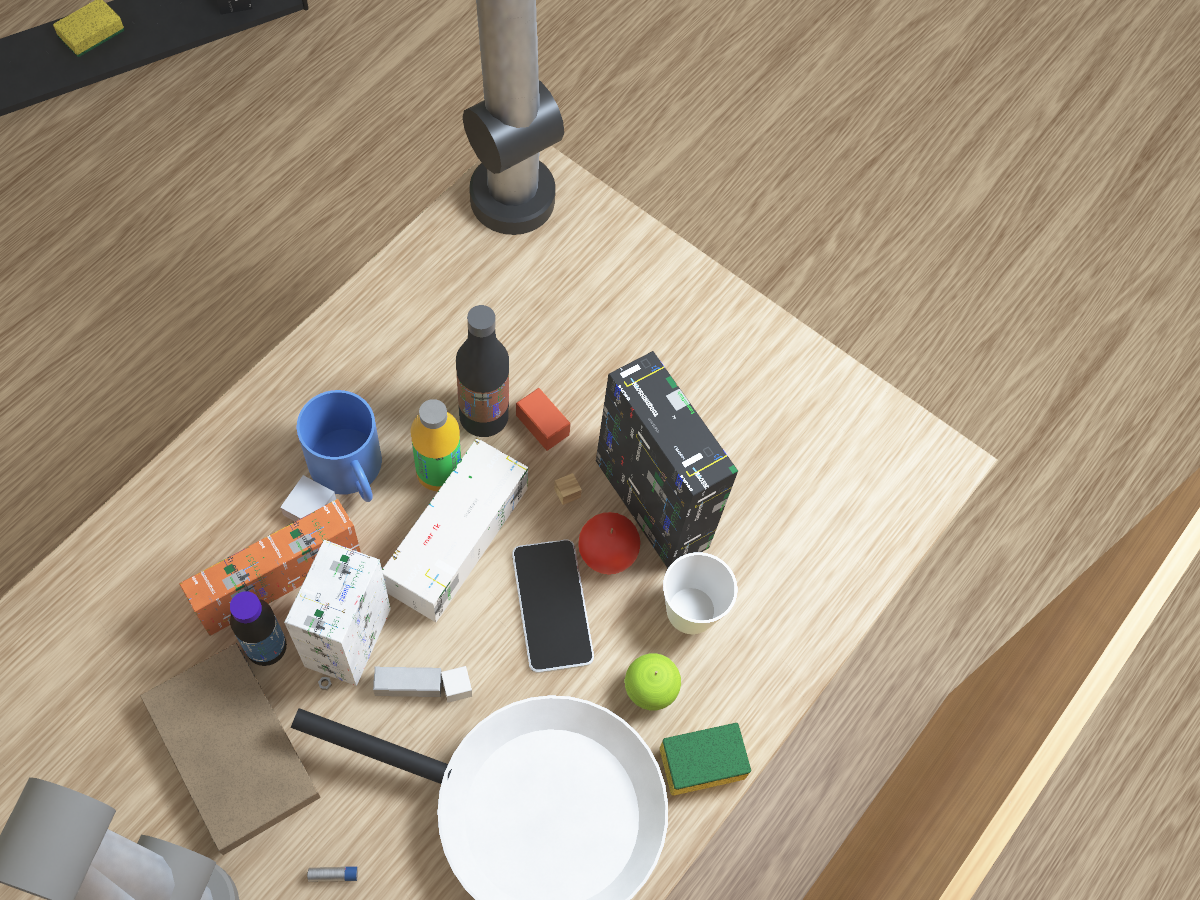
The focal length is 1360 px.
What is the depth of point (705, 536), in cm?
154.9
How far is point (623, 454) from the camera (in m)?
1.531
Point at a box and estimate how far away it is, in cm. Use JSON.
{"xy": [267, 565], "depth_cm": 147.0}
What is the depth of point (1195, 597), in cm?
239.0
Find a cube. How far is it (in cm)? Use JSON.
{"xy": [567, 489], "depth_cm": 159.8}
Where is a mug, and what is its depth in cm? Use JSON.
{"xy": [337, 436], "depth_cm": 163.0}
